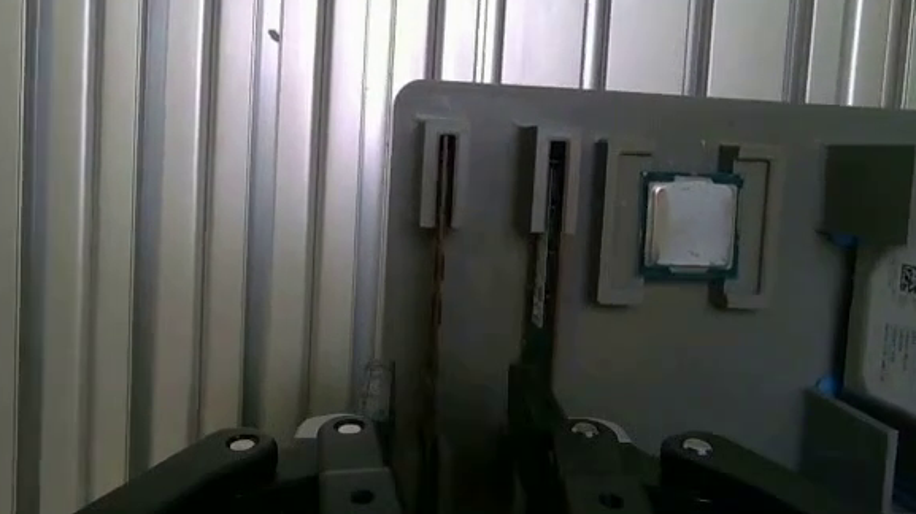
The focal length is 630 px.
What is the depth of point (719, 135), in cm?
22.3
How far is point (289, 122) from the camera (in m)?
0.225
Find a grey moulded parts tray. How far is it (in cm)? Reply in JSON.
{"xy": [656, 356], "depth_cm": 22.8}
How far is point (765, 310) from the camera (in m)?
0.229
